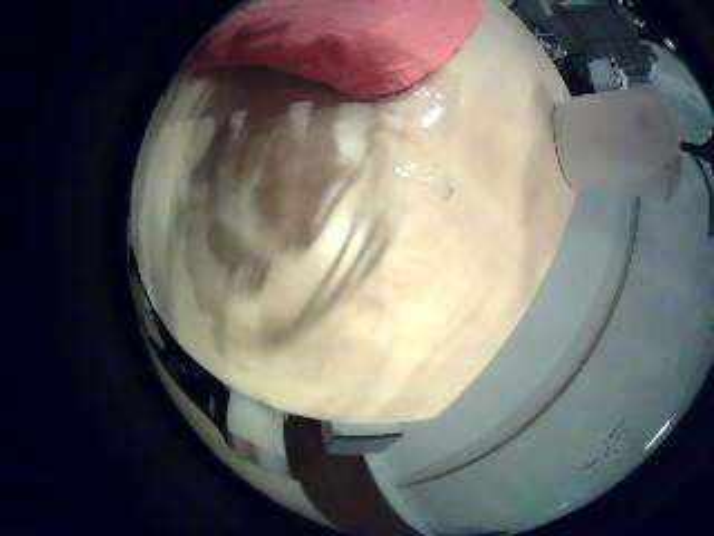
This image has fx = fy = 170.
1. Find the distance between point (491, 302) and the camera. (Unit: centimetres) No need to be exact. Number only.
21
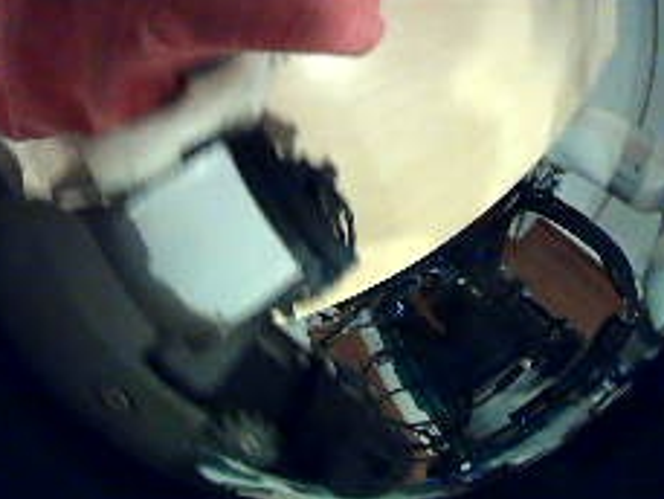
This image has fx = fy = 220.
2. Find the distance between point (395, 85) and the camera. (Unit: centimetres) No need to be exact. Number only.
6
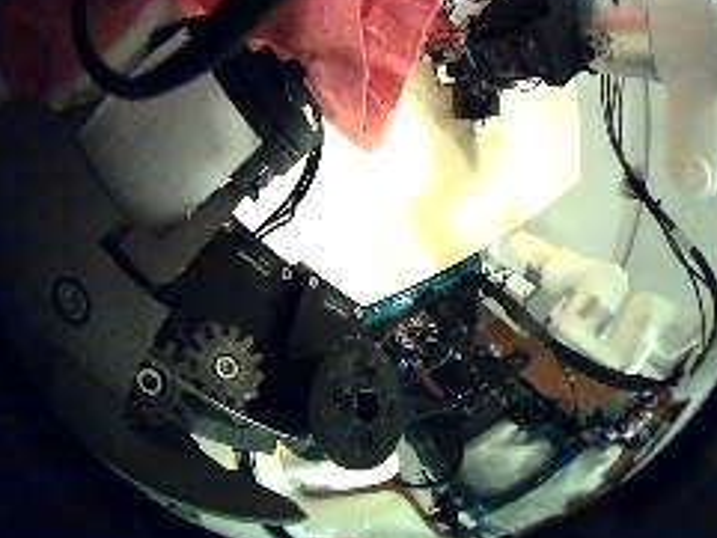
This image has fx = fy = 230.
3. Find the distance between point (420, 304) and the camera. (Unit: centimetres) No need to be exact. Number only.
55
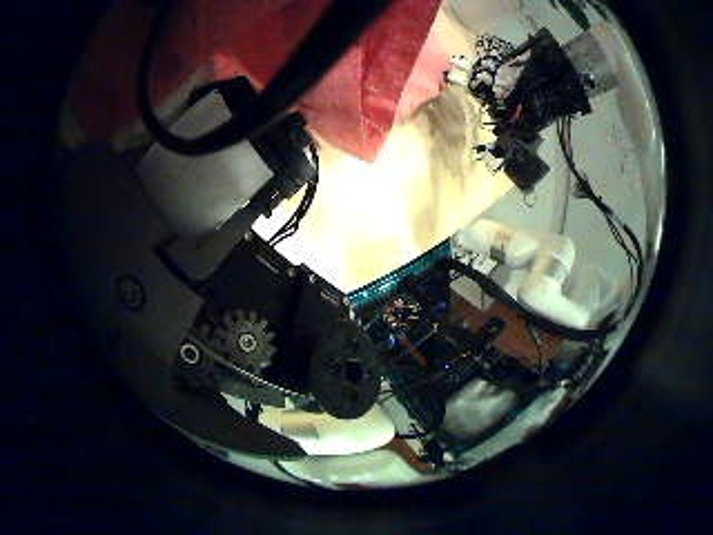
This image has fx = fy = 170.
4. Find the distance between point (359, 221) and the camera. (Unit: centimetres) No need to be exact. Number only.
29
